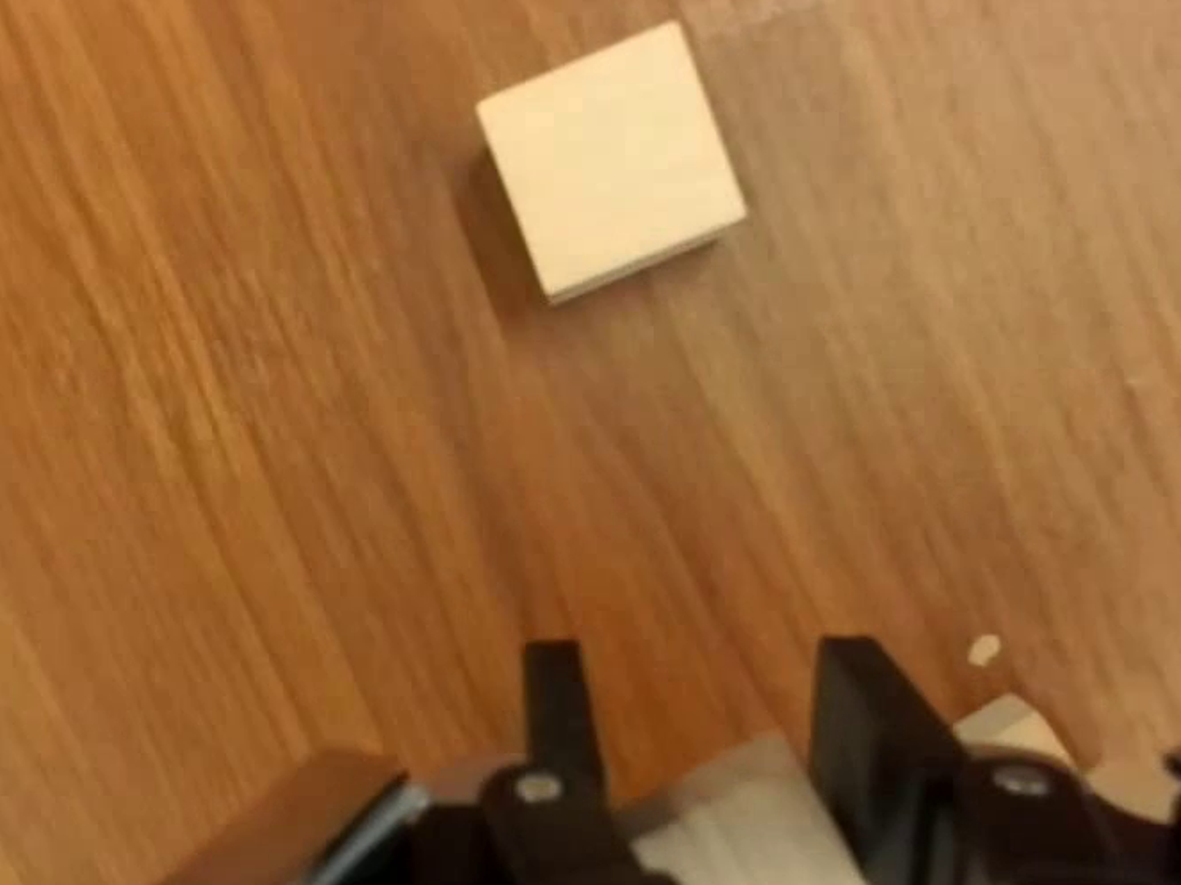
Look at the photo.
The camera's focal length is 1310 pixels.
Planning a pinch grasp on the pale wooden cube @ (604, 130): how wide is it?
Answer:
1.2 inches.
